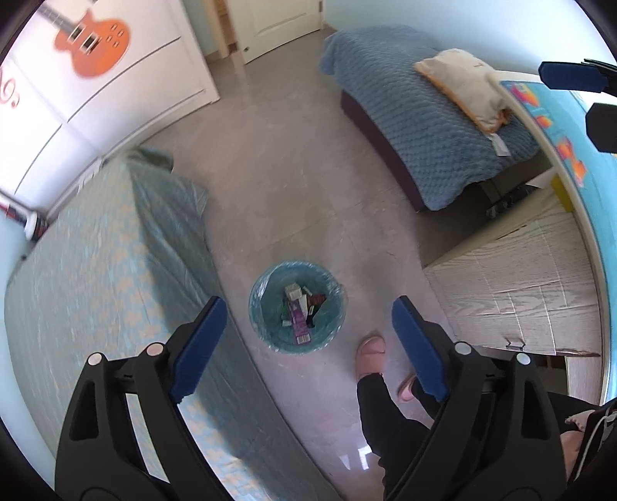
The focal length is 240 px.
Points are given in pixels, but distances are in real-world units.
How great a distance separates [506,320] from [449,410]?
2.118 feet

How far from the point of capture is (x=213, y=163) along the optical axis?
1032 mm

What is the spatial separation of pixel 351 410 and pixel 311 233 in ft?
2.370

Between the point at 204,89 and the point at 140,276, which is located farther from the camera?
the point at 204,89

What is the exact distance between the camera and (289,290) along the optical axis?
77.9 centimetres

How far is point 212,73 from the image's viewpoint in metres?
1.273

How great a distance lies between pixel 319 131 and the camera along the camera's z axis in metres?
1.063

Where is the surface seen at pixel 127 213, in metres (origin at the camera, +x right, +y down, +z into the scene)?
(-0.466, -0.070, 0.477)

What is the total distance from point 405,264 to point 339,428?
0.711 metres

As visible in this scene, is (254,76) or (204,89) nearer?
(204,89)

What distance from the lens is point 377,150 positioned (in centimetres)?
100.0

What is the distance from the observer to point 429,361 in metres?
0.071

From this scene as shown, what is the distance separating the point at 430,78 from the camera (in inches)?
21.39

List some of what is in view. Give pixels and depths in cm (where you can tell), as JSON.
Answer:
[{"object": "bed", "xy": [96, 277]}, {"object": "teal-lined wastebasket", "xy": [297, 306], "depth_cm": 74.3}]

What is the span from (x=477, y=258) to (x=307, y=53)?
1.625 m

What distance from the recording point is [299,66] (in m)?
1.236

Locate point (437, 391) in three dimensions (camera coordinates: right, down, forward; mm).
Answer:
(44, 52, 61)
